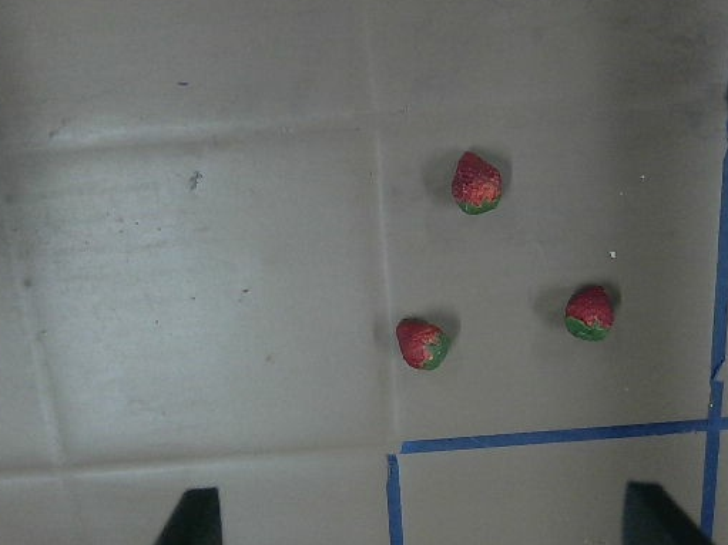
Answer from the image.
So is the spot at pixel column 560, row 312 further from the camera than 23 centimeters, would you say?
yes

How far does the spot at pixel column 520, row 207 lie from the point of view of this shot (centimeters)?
43.9 centimeters

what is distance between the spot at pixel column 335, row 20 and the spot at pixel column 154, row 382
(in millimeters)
276 millimeters

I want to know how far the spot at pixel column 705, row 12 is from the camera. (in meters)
0.406 meters

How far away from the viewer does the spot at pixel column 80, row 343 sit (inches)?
18.3 inches

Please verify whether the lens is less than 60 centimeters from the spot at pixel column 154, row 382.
yes

